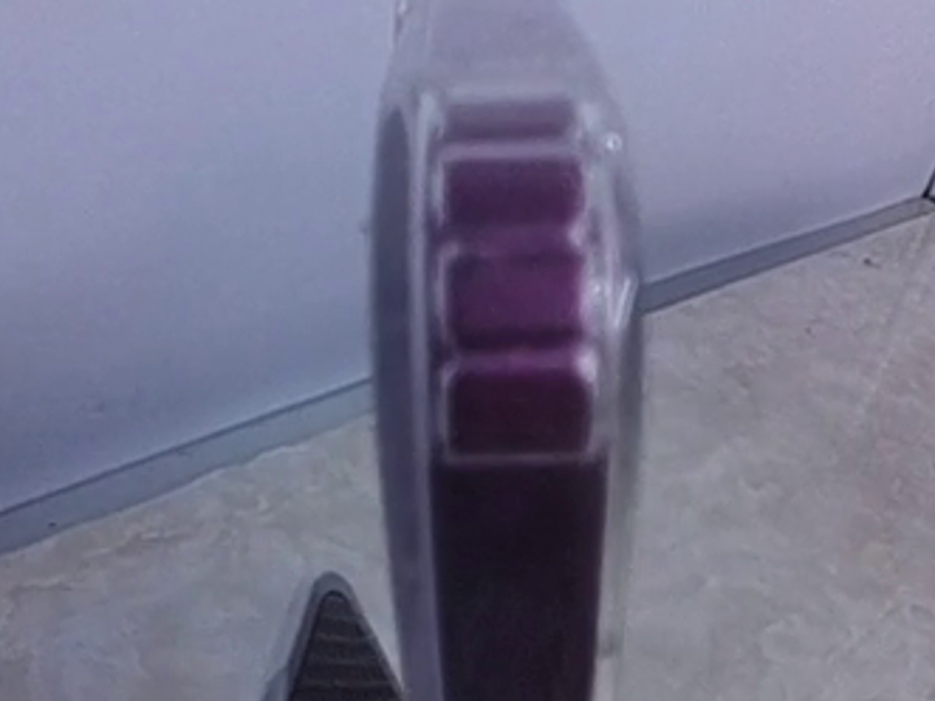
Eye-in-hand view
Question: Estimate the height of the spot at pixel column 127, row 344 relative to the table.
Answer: 1.2 inches.

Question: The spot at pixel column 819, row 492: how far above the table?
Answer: 0.0 inches.

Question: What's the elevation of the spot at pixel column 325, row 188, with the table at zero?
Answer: 2.8 inches.

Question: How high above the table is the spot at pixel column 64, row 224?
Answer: 3.1 inches.

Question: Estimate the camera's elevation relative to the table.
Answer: 8.4 inches.

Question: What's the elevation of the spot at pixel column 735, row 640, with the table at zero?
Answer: 0.0 inches.

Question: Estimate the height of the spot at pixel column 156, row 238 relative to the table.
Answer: 2.6 inches.

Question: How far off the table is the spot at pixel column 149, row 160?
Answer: 3.7 inches.

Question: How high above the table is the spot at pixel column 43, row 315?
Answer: 2.0 inches.

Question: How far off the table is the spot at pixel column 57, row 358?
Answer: 1.4 inches.

